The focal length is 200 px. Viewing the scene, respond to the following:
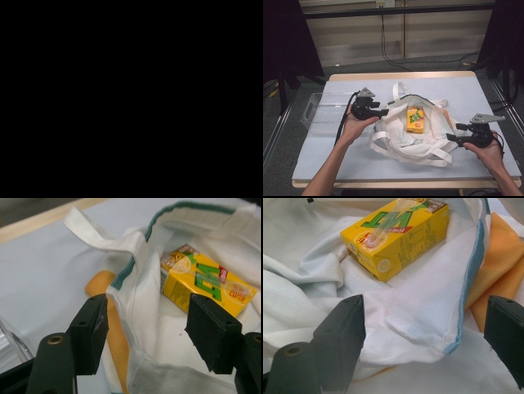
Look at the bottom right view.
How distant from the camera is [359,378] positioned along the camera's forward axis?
0.498 feet

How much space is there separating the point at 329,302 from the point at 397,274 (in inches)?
3.06

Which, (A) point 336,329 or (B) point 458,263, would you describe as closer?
(A) point 336,329

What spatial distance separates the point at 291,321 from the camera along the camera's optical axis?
17.0 cm

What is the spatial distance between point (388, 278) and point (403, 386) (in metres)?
0.11

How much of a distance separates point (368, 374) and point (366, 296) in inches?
2.87

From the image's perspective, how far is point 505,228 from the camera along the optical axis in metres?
0.18

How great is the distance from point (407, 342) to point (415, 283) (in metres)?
0.06

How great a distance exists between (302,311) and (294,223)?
0.17m

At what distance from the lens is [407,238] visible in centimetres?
20.4

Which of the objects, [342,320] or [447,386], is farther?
[447,386]

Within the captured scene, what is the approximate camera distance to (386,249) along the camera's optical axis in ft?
0.64

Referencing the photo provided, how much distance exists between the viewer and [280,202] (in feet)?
0.88

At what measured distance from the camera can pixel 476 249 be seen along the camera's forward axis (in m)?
0.13

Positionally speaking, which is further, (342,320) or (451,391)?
(451,391)

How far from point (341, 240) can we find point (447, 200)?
136mm

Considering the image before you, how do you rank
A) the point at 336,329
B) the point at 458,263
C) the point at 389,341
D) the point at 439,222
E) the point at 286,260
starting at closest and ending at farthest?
1. the point at 336,329
2. the point at 389,341
3. the point at 458,263
4. the point at 439,222
5. the point at 286,260

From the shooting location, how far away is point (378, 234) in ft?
0.68

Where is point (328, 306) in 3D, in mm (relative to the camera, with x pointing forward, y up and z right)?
(177, -9, -55)

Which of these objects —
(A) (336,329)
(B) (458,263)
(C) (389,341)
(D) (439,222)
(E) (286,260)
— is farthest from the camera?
(E) (286,260)

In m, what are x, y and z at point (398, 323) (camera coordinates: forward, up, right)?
(0.159, -0.022, 0.004)

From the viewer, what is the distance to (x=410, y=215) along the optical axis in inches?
8.52

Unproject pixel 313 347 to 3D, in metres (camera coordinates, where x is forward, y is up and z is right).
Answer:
(0.071, -0.018, -0.027)
